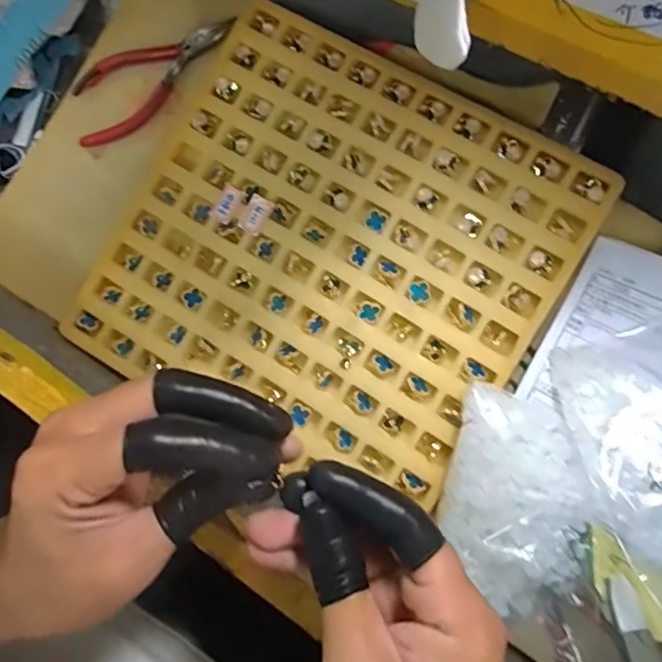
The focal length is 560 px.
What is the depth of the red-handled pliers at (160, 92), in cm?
38.5
